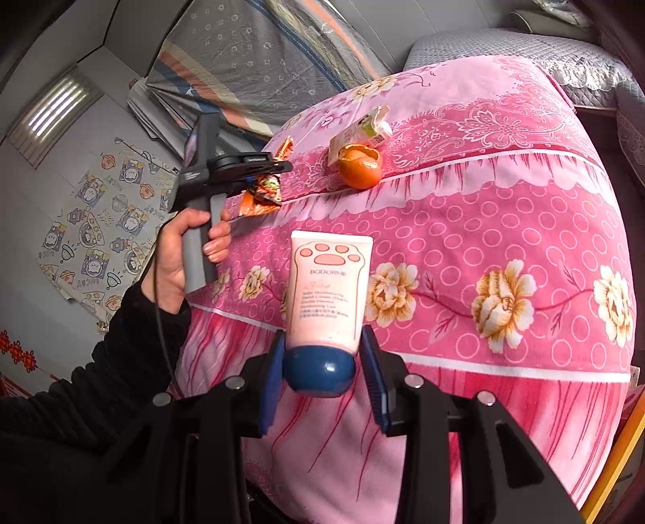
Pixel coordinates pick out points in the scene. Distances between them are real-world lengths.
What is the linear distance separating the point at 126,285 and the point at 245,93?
1967mm

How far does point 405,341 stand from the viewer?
0.145 m

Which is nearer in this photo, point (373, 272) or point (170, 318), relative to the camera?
point (373, 272)

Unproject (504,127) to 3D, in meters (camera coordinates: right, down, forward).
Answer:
(0.185, -0.150, 0.168)

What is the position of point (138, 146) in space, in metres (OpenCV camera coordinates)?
(-1.913, -1.318, 1.775)

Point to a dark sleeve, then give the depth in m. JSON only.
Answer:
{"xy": [133, 343], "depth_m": 0.243}

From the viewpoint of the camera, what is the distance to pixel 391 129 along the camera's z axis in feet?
0.955

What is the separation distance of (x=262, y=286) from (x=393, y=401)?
0.734ft

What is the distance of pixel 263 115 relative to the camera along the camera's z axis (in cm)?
147.5

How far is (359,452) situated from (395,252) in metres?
0.146

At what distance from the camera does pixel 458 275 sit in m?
0.143

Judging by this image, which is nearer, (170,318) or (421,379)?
(421,379)

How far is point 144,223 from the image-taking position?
6.317 feet

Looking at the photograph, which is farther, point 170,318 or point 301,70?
point 301,70

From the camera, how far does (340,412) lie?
5.76 inches

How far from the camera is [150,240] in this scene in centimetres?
199.1

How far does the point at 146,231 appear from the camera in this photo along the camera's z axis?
1.944 metres

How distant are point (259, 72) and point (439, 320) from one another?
171.8cm

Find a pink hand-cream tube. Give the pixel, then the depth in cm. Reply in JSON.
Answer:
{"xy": [329, 290], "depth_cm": 12.0}
